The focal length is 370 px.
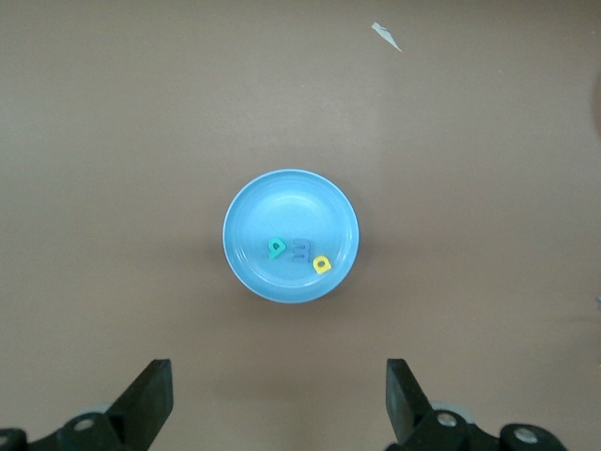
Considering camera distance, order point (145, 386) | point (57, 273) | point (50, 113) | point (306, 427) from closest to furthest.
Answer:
point (145, 386), point (50, 113), point (57, 273), point (306, 427)

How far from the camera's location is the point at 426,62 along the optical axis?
521 millimetres

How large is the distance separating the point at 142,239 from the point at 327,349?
13.22 inches

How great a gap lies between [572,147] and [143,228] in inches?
25.91

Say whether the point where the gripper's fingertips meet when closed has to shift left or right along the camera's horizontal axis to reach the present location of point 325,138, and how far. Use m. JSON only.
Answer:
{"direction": "right", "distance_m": 0.043}

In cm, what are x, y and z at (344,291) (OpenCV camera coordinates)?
(6.4, 9.7, 56.9)

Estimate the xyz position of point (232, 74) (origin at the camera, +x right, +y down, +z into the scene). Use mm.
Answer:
(-102, -222, 520)

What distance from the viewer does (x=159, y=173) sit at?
538mm

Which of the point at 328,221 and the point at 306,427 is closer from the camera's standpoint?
the point at 328,221

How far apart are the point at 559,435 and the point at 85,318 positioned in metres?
0.806

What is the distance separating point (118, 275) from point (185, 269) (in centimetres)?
10.5

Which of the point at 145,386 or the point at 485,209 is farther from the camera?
the point at 485,209

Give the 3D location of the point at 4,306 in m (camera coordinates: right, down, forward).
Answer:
(-0.469, 0.121, 0.566)

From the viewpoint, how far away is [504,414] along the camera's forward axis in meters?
0.606

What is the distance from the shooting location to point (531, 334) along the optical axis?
58.5 cm

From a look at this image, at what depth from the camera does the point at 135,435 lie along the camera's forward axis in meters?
0.118

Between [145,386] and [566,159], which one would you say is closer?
[145,386]

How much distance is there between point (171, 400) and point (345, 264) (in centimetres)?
40.6

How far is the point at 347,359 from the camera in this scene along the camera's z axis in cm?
58.6

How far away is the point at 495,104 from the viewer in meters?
0.531

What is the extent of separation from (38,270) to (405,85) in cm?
62.0

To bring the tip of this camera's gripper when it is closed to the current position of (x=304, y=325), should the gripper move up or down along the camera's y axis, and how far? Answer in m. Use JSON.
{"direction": "down", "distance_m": 0.090}

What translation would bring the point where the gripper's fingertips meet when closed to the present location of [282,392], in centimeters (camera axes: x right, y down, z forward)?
(-2.4, 20.4, 42.9)

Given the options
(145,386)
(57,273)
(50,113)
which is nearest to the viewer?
(145,386)

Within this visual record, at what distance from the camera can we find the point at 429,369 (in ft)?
1.940

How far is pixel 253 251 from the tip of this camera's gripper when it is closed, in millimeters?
390

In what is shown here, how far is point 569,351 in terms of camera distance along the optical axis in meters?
0.591
